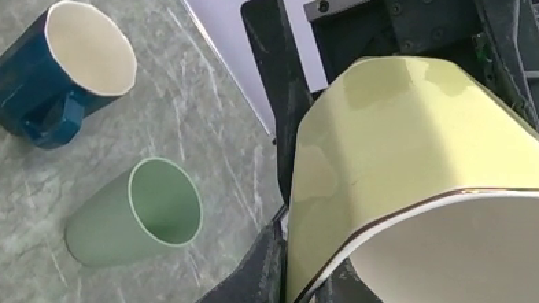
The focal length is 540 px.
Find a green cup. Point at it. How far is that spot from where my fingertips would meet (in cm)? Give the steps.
Where the fingertips would meet: at (308, 241), depth ≈ 14.9 cm
Green cup: at (137, 232), depth ≈ 41.3 cm
Ahead = object depth - fingertip depth = 41.3 - 14.9 = 26.4 cm
Right of the fingertips ≈ -14.2 cm
Down from the fingertips ≈ 2.5 cm
Total distance = √(ahead² + right² + down²) = √(26.4² + (-14.2)² + 2.5²) = 30.1 cm
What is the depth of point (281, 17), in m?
0.25
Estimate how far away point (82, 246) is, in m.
0.46
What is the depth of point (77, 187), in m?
0.50
